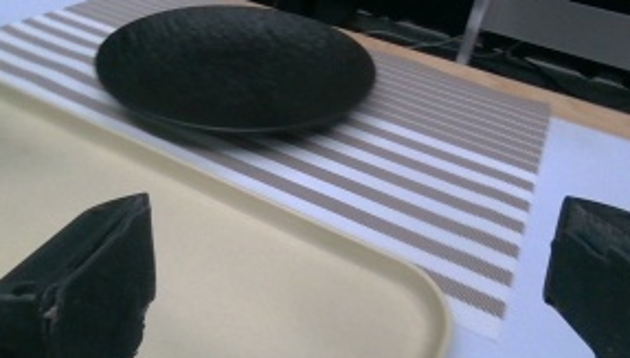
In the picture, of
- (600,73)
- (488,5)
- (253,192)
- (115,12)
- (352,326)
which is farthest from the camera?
(600,73)

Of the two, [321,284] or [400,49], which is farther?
[400,49]

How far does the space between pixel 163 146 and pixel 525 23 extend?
157.8cm

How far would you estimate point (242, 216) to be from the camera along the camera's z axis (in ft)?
0.844

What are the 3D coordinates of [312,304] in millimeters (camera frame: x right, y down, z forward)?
(-1, 58, 218)

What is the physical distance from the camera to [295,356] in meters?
0.197

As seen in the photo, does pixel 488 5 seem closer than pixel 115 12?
No

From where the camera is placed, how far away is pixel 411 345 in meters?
0.207

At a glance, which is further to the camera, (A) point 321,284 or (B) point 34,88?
(B) point 34,88

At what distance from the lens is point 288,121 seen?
12.04 inches

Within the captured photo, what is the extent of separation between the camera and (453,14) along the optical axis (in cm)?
209.1

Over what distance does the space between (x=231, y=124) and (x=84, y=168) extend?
90 mm

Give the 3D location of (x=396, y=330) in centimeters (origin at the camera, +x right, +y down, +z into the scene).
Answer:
(3.6, 6.8, 21.2)

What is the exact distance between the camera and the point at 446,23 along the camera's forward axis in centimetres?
212.6

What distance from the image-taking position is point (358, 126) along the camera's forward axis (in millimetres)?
348

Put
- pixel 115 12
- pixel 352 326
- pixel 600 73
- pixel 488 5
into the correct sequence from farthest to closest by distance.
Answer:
pixel 600 73, pixel 488 5, pixel 115 12, pixel 352 326

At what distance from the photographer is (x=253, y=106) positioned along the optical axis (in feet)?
1.097

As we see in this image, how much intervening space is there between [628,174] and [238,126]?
275 millimetres

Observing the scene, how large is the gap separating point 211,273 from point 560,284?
0.166 metres

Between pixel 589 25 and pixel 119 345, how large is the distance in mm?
1747

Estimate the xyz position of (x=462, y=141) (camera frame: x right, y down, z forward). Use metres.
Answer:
(0.106, -0.027, 0.348)

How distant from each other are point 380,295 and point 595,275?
151 mm

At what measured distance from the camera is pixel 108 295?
0.072 meters
